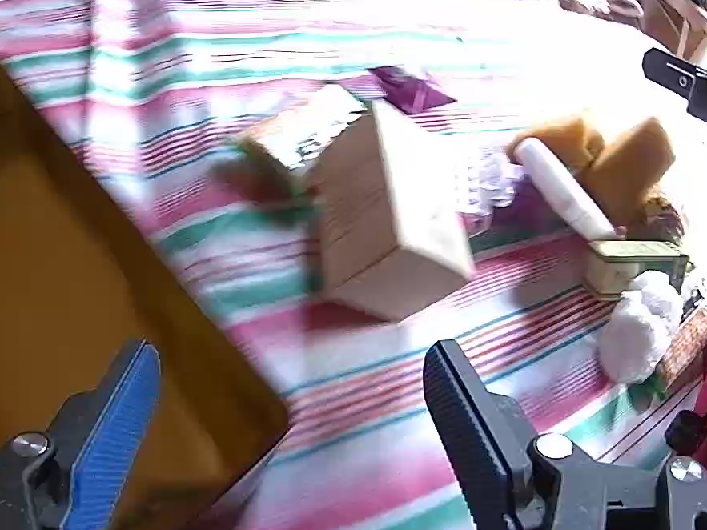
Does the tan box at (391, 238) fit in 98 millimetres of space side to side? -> yes
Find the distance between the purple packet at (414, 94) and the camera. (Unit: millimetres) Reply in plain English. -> The purple packet at (414, 94) lies at roughly 356 millimetres from the camera.
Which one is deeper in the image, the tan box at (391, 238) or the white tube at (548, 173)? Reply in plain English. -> Depth comparison of the white tube at (548, 173) and the tan box at (391, 238): the farther is the white tube.
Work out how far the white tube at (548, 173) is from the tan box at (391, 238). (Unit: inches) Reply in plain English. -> A string stretched from the white tube at (548, 173) to the tan box at (391, 238) would measure 5.6 inches.
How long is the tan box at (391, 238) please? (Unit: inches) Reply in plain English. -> Judging from the image, the tan box at (391, 238) is about 4.3 inches long.
